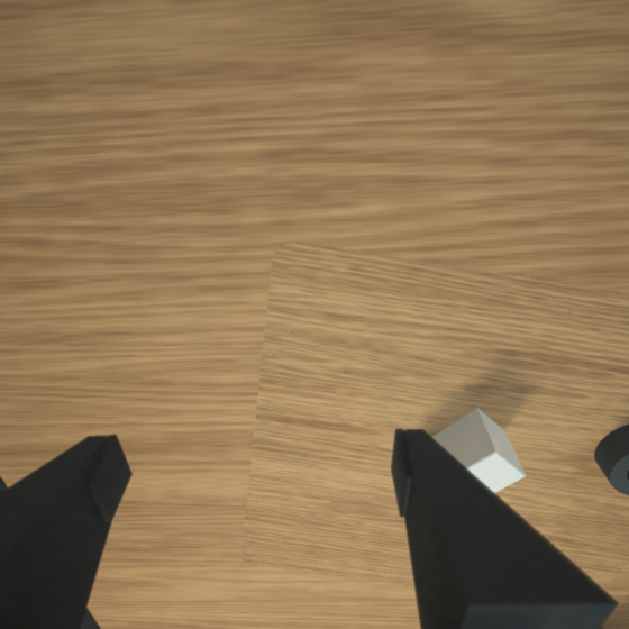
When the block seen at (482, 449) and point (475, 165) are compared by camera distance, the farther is the block seen at (482, 449).
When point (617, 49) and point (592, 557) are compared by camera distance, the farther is point (592, 557).
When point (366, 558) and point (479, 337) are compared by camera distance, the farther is point (366, 558).
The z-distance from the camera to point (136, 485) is 33.0 centimeters.
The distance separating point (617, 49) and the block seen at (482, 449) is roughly 21.0 centimeters.
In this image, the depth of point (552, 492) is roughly 31.4 centimeters.
